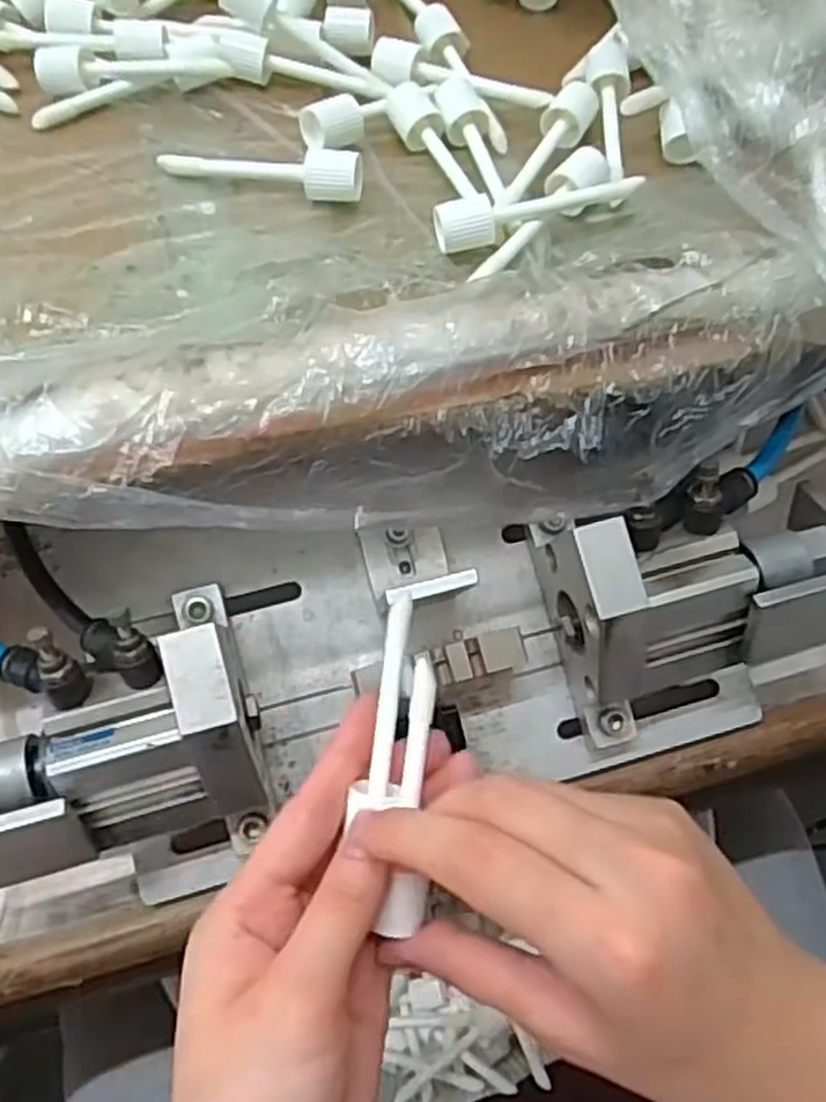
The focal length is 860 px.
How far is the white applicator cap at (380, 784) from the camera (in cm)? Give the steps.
Edge pixels: (399, 594), (384, 938)
Real span: about 10.7 cm
Span in the image = sqrt((399 - 384)^2 + (938 - 594)^2) = 344 px
Distance from the camera = focal length * real span / span in the image = 860 * 10.7 / 344 = 26.8 cm
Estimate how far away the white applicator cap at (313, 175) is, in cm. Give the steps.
Edge pixels: (158, 165), (363, 167)
Real span: about 8.1 cm
Span in the image = sqrt((363 - 158)^2 + (167 - 165)^2) = 205 px
Distance from the camera = focal length * real span / span in the image = 860 * 8.1 / 205 = 34.0 cm
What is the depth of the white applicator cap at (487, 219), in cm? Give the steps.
Edge pixels: (434, 227), (645, 180)
Real span: about 8.5 cm
Span in the image = sqrt((645 - 434)^2 + (227 - 180)^2) = 216 px
Distance from the camera = focal length * real span / span in the image = 860 * 8.5 / 216 = 33.8 cm
